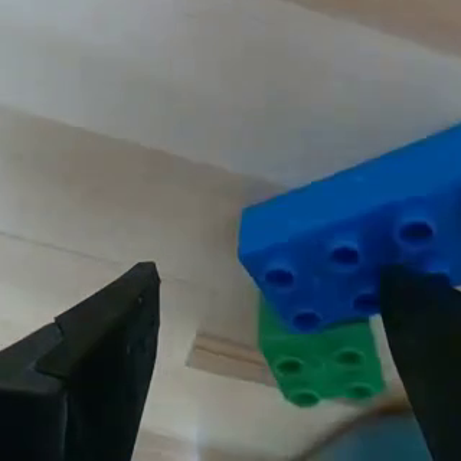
> To set a block down between the green block @ (326, 366) and the blue block @ (425, 209) in the image, which side of the green block @ (326, 366) should it go on, right or left?
right
> If someone pokes the right side of the green block @ (326, 366) from the camera's perspective, does it slide farther or closer with respect to the blue block @ (425, 209)?
farther
